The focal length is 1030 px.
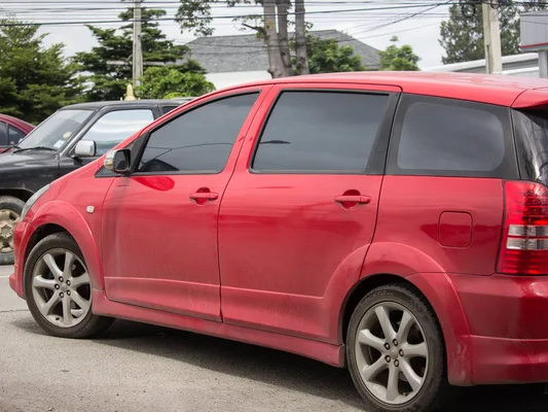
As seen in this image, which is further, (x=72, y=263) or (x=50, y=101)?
(x=50, y=101)

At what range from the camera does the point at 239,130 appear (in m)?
6.02

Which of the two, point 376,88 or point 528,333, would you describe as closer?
point 528,333

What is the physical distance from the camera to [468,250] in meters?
4.62

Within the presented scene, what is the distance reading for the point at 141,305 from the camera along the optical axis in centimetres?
649

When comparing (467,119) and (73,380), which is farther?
(73,380)

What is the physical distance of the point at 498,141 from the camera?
471cm

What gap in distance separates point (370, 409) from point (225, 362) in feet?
4.84

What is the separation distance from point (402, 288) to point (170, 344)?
254 centimetres

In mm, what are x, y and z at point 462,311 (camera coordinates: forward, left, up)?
(4639, -851, -477)

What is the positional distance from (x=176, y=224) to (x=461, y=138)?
78.2 inches

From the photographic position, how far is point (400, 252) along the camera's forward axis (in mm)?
4870

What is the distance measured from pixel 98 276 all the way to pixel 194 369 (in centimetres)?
98

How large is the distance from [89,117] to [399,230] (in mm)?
7428

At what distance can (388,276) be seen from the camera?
16.5ft

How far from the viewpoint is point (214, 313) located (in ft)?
19.5

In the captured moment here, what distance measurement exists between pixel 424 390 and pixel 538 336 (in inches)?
24.8

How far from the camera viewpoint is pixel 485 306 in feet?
15.0

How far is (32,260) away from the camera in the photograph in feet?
23.6

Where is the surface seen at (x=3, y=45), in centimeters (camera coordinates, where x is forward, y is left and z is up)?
(6102, 1607, 950)

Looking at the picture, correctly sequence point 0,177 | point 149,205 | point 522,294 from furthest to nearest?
1. point 0,177
2. point 149,205
3. point 522,294

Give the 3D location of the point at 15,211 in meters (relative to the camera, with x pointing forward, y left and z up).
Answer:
(11.81, 2.97, -0.07)

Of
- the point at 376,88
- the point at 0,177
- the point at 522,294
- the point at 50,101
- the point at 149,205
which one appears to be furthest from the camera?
the point at 50,101
